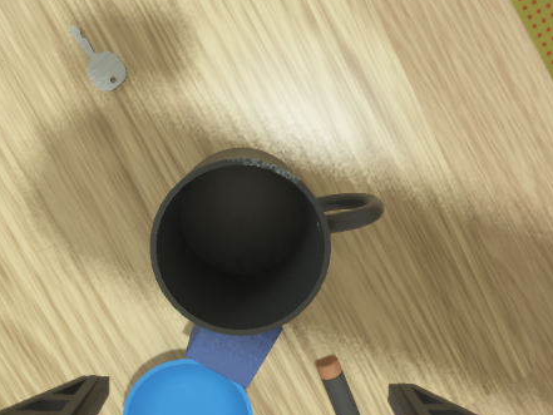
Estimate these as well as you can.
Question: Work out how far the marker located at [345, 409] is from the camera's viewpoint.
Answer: Maybe 387 millimetres.

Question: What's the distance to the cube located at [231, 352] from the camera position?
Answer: Close to 348 millimetres.

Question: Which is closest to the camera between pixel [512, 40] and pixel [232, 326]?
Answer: Pixel [232, 326] is in front.

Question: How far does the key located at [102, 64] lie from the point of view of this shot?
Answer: Roughly 357 millimetres.

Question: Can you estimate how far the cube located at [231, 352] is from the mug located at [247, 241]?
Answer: It's about 73 millimetres.

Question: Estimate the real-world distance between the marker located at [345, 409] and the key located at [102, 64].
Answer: My estimate is 274 millimetres.

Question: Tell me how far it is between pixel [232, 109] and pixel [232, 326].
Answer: Just about 149 millimetres.

